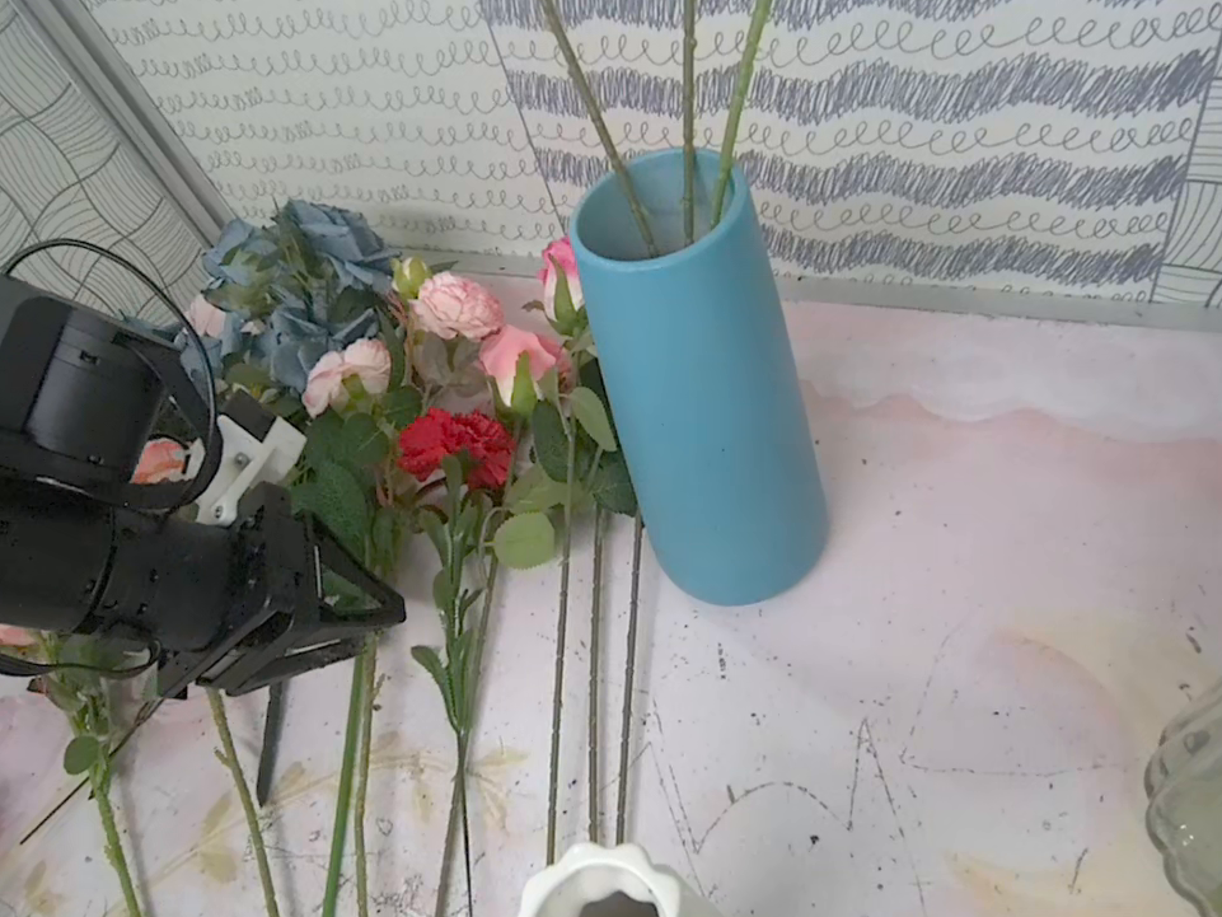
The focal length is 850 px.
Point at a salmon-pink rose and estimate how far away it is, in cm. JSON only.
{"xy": [364, 364], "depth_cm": 55.2}
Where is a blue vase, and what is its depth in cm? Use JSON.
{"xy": [687, 316], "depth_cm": 32.3}
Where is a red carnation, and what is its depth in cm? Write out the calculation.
Location: (440, 433)
Opposite edges: (400, 438), (511, 456)
Span in pixels = √((511 - 400)² + (456 - 438)²) = 112 px
True span ≈ 6.9 cm
Depth = focal length × true span / span in pixels = 850 × 6.9 / 112 = 52.4 cm
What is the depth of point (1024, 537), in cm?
45.0
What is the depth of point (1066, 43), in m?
0.44
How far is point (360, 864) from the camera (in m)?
0.43
